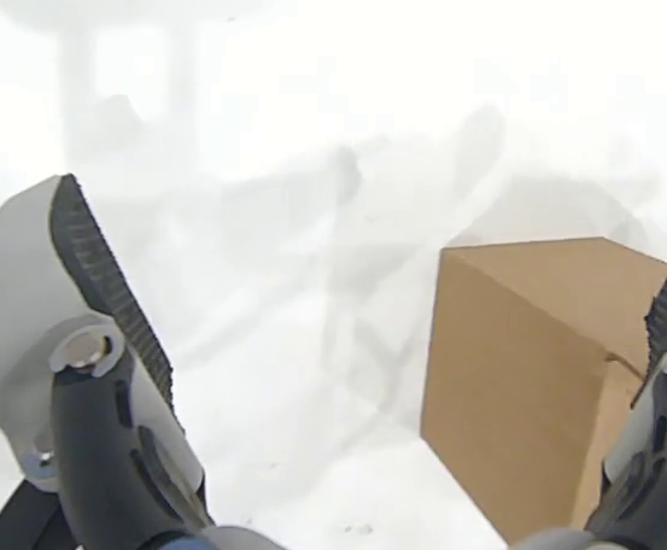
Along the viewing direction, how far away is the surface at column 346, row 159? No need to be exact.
Depth: 18 cm.
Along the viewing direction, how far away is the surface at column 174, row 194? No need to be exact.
Depth: 17 cm.
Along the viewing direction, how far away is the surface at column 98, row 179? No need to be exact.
Depth: 16 cm.
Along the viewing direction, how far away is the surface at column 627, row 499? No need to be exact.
Depth: 7 cm.
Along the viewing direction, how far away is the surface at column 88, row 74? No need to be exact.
Depth: 15 cm.
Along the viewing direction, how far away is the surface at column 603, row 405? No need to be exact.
Depth: 15 cm.
